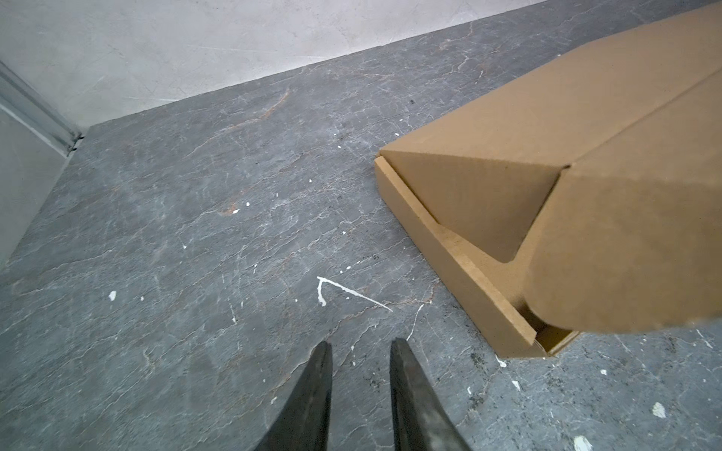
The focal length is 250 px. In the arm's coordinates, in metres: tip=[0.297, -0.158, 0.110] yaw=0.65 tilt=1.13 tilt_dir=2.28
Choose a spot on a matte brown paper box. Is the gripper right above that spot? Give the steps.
Matte brown paper box: at (613, 121)
Spot straight below the gripper: (377, 390)
Gap right in the image ≈ 0.097 m
Gap up in the image ≈ 0.061 m
Image right, in the arm's axes = (cos(yaw), sin(yaw)) = (cos(0.65), sin(0.65)) = (0.796, 0.605)
Image up, in the arm's axes = (-sin(yaw), cos(yaw)) = (-0.605, 0.796)
Move = gap right × image right + gap up × image up = 0.097 × (0.796, 0.605) + 0.061 × (-0.605, 0.796) = (0.040, 0.107) m
Target = tip + move = (0.297, -0.158) + (0.040, 0.107) = (0.337, -0.051) m
Distance to move = √(0.040² + 0.107²) = 0.114 m
Lined up (within 0.02 m)? 0.114 ≥ 0.02, so no
